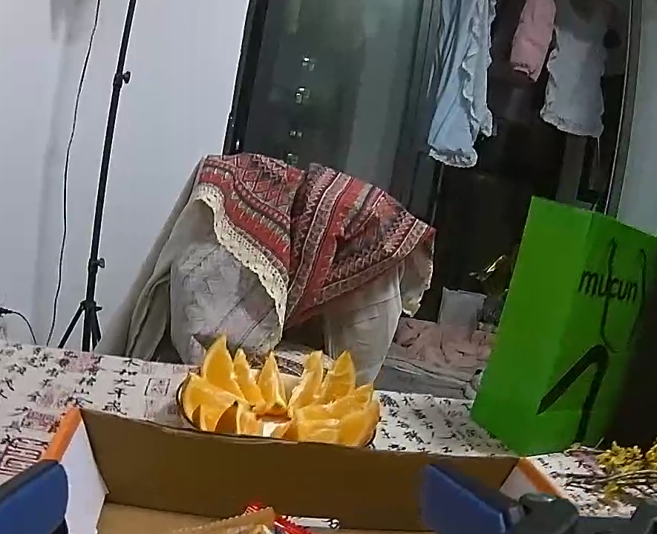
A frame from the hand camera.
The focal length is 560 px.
Input: The spot at pixel column 241, row 236 and the spot at pixel column 136, row 99: which one is nearer to the camera? Tell me briefly.
Output: Looks like the spot at pixel column 241, row 236.
Input: Work out how far the spot at pixel column 387, row 180 is from the camera's viewpoint. Answer in metres. Tell me briefly.
Output: Its depth is about 2.12 meters.
Input: how far is the spot at pixel column 241, row 236 from the spot at pixel column 387, row 180 in real life
Answer in metres. Tell me briefly.
Output: Around 1.11 meters.
